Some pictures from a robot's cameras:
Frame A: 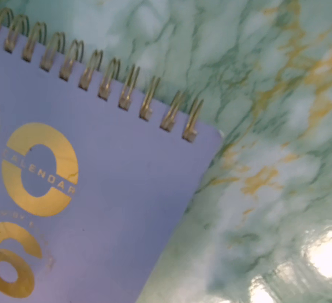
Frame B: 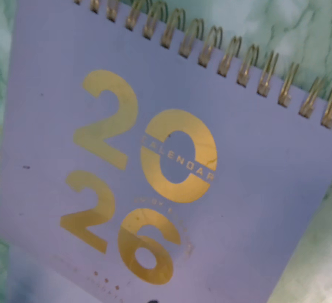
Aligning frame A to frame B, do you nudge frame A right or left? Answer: Right
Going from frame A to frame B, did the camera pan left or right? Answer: Left
